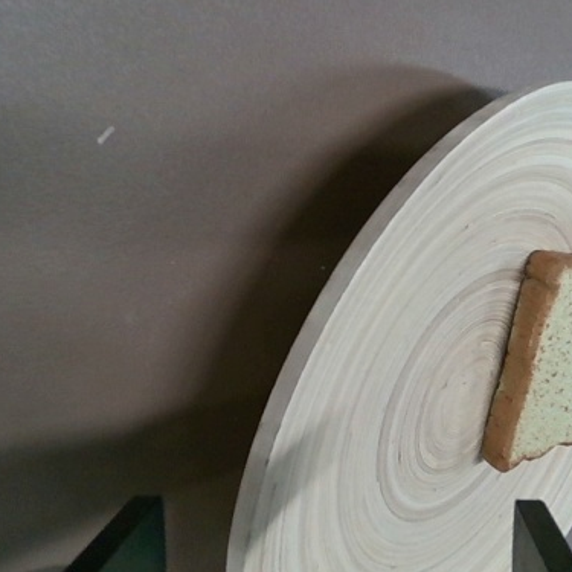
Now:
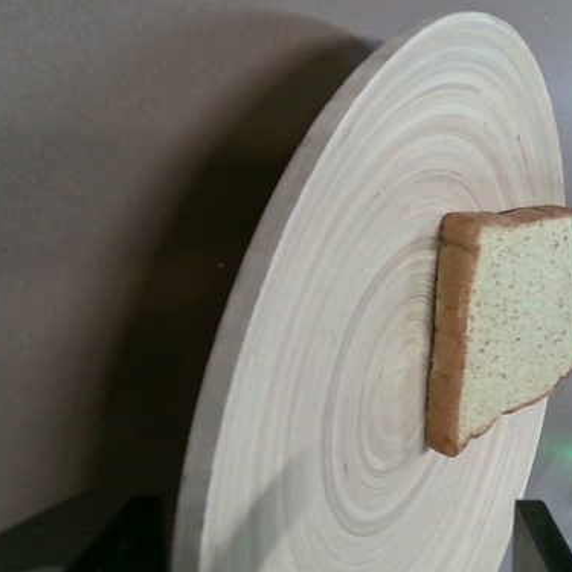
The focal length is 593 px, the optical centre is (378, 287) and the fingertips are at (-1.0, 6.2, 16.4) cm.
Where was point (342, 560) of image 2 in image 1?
[382, 535]
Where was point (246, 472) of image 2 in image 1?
[310, 434]
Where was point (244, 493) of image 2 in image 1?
[305, 449]
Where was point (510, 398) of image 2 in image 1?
[570, 432]
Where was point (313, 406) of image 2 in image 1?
[378, 396]
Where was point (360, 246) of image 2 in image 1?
[443, 269]
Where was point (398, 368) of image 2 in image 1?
[465, 381]
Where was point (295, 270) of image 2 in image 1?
[377, 282]
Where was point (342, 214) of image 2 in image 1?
[429, 240]
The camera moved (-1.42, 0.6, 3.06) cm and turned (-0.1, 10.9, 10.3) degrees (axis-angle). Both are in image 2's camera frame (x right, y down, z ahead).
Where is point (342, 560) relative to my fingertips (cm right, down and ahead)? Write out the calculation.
Match in image 1: (382, 535)
Lens distortion: small
With the camera's turn undone = (382, 535) rotated by (0.1, -10.9, -10.3) degrees = (314, 542)
Shift in x = 314 - 342 = -28 px
Pixels from centre = 314 - 378 = -64 px
Depth = (focal length * move right - pixels from centre * move ahead) / shift = (593 * (-1.42) - (-64) * 3.06) / (-28) = (-842.06 - (-195.84)) / (-28) = -646.22 / (-28) = 23.1 cm
Right of the camera = (x - centre x) * depth / focal length = (342 - 378) * 23.1 / 593 = -1.4 cm
Down from the camera = (y - centre y) * depth / focal length = (560 - 287) * 23.1 / 593 = 10.6 cm
From the fingertips = (right, down, depth) - fingertips = (-1.4, 10.6, 23.1) - (-1.0, 6.2, 16.4) = (-0.4, 4.4, 6.7) cm
If I closed now, would that point be between the fingertips? no
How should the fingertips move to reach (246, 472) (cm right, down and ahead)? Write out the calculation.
Match in image 1: (310, 434)
Lens distortion: small
With the camera's turn undone = (310, 434) rotated by (0.1, -10.9, -10.3) degrees = (221, 459)
Shift in x = 221 - 246 = -25 px
Pixels from centre = 221 - 378 = -157 px
Depth = (focal length * move right - pixels from centre * move ahead) / shift = (593 * (-1.42) - (-157) * 3.06) / (-25) = (-842.06 - (-480.42)) / (-25) = -361.64 / (-25) = 14.5 cm
Right of the camera = (x - centre x) * depth / focal length = (246 - 378) * 14.5 / 593 = -3.2 cm
Down from the camera = (y - centre y) * depth / focal length = (472 - 287) * 14.5 / 593 = 4.5 cm
From the fingertips = (right, down, depth) - fingertips = (-3.2, 4.5, 14.5) - (-1.0, 6.2, 16.4) = (-2.2, -1.7, -1.9) cm
If I closed now, would that point be between the fingertips? no
